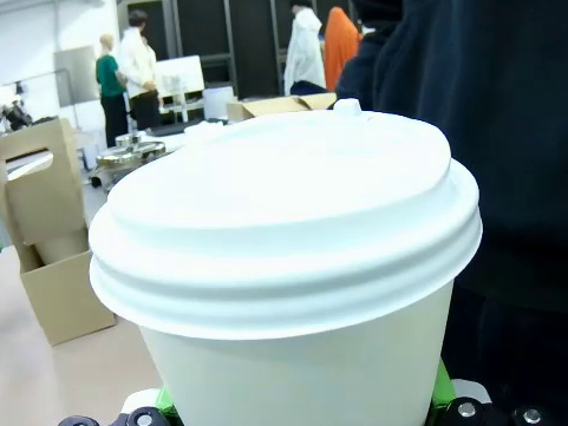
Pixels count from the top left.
Of the point at 84,93 and the point at 40,139, the one in front from the camera's view is the point at 40,139.
The camera depth at the point at 60,309 is 0.40 m.
A string stretched from the point at 189,96 to the point at 60,309 would measure 5.17 m.
The range from the camera to the point at 86,106 is 5.70 m.
The point at 51,419 is at a depth of 0.30 m.
The photo places the point at 189,96 at a depth of 5.23 m.
